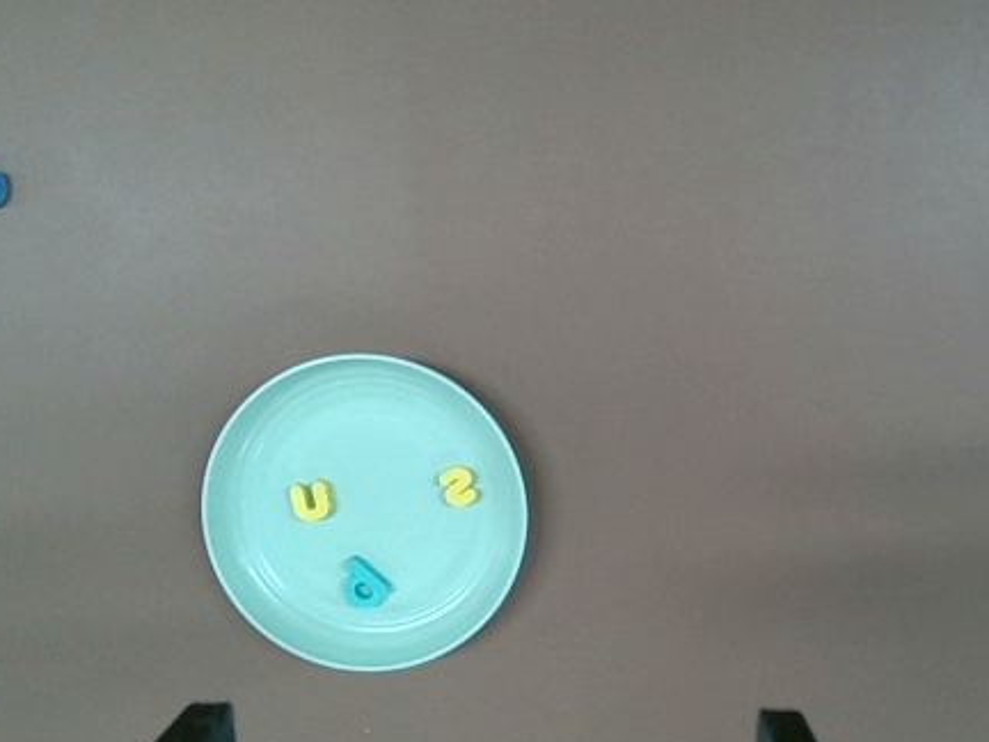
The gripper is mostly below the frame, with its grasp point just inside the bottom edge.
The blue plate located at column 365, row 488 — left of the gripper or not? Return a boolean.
true
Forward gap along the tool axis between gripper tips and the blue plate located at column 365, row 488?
About 393 mm.
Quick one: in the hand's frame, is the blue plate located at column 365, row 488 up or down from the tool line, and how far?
Down 38 mm.
